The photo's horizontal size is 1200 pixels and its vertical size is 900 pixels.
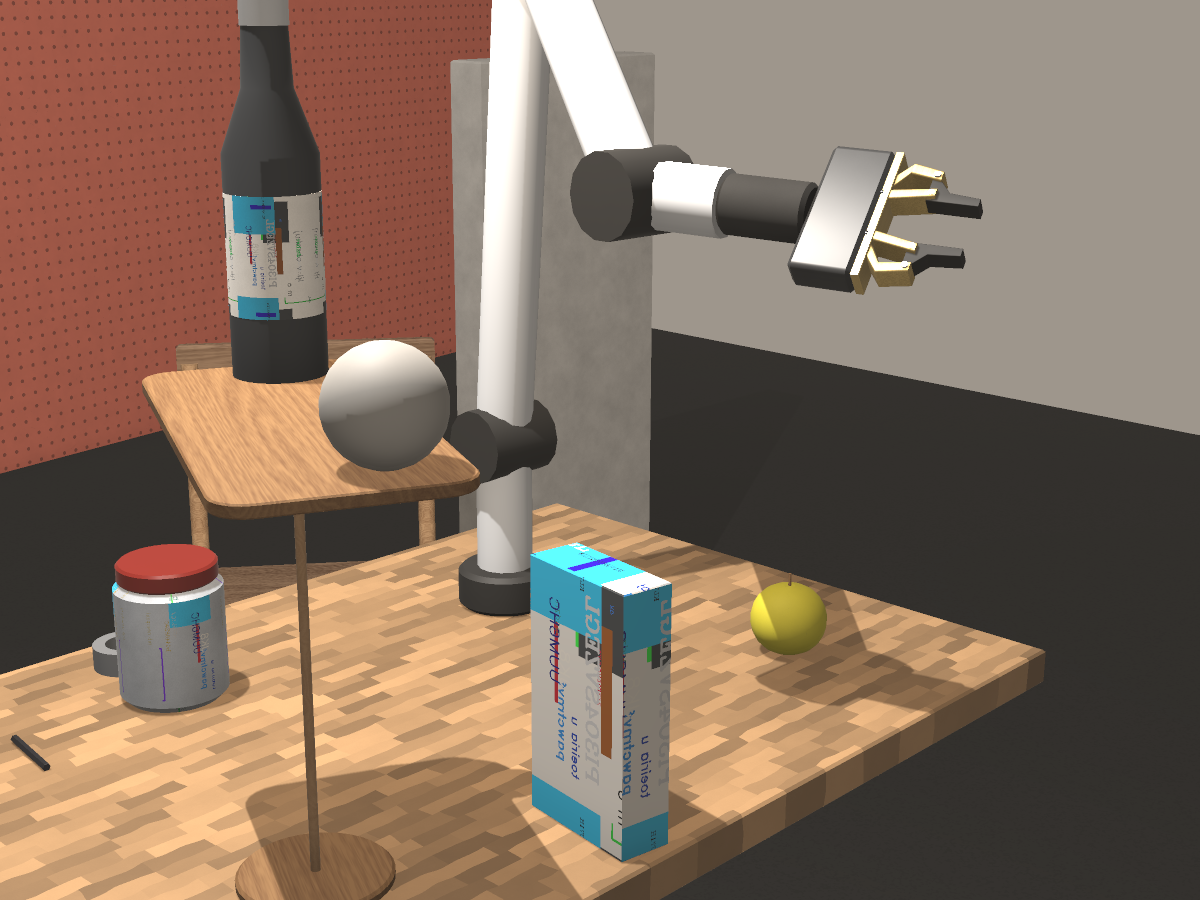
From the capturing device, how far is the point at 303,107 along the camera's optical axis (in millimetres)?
5763

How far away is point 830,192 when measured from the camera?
44.71 inches

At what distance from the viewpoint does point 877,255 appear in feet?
3.680

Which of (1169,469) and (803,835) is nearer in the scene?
(803,835)

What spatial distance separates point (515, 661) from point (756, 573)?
0.979ft

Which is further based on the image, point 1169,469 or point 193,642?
point 1169,469

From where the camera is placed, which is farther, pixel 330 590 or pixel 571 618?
pixel 330 590

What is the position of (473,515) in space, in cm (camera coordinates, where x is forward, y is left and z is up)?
(330.4, 24.4, -12.6)

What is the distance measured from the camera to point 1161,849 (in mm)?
2929

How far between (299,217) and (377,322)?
5239 mm

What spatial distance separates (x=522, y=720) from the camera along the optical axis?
128.0 cm

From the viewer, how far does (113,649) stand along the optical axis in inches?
54.52

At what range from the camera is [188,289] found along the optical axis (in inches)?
216.23

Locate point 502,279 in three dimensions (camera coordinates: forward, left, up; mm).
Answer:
(1406, 80, 140)

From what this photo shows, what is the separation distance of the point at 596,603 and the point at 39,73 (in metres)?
4.346

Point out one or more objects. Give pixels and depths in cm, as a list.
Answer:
- bottle [272,212]: 103.0 cm
- ball [384,405]: 84.2 cm

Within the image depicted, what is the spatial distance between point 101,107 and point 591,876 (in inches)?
176.96

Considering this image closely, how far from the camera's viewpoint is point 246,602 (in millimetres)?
1512
